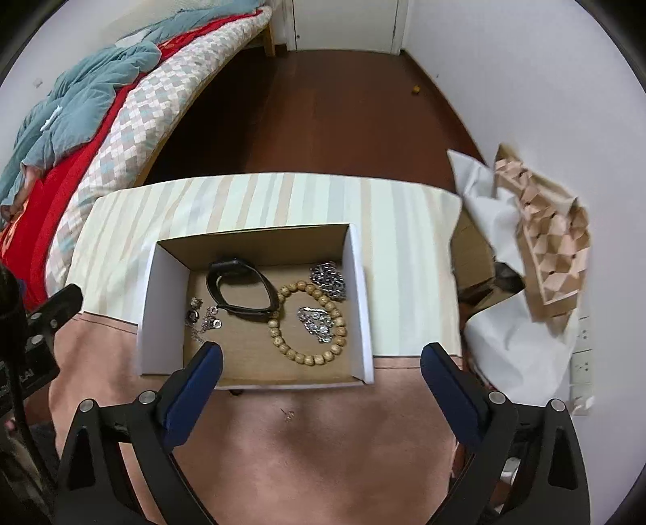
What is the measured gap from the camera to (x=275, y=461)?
0.185 meters

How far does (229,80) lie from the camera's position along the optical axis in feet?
3.982

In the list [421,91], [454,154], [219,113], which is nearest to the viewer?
[454,154]

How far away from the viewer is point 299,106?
1047 mm

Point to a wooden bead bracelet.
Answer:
(306,323)

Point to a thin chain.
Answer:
(203, 317)

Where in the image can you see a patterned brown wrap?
(541,250)

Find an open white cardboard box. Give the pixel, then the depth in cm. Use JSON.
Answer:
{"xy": [357, 282], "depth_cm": 17.4}

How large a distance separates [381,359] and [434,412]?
0.080 meters

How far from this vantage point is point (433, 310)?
0.776 ft

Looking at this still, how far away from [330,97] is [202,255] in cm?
126.1

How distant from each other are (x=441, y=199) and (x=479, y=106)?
37.35 inches

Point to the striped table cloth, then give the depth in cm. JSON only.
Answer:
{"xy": [282, 198], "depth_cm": 28.6}

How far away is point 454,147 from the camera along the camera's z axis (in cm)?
95.8

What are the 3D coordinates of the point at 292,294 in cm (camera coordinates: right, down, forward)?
(-2.8, 1.9, 24.3)

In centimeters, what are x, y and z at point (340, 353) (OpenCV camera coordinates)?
(1.8, 7.3, 22.2)

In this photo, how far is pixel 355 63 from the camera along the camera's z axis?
4.222ft

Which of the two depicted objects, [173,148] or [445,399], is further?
[173,148]

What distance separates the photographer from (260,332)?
0.753 feet

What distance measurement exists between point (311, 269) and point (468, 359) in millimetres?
611

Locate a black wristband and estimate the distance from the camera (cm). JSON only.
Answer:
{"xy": [242, 289], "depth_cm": 24.4}

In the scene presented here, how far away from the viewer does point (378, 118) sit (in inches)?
39.77

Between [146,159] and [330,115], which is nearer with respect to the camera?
[146,159]
